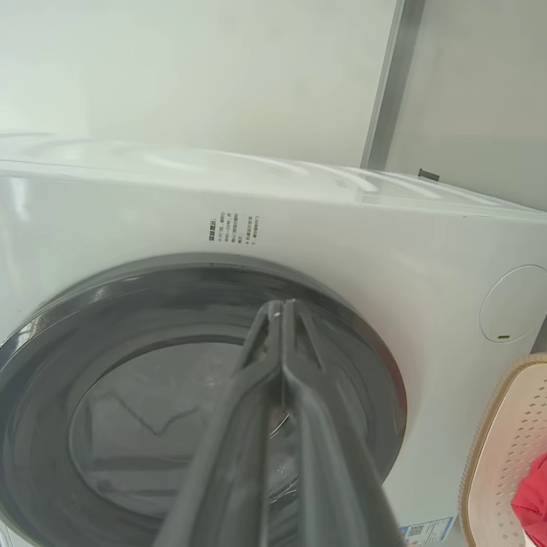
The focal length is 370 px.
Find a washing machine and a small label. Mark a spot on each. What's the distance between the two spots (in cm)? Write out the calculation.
Washing machine: at (50, 268), depth ≈ 35.8 cm
Small label: at (235, 226), depth ≈ 37.6 cm
Offset across the image ≈ 18.2 cm
Depth offset = 37.6 - 35.8 = 1.8 cm
Distance = sqrt(offset across the image^2 + depth offset^2) = sqrt(18.2^2 + 1.8^2) = 18.3 cm
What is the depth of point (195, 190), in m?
0.356
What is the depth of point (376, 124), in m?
0.962
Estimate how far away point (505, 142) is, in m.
0.633
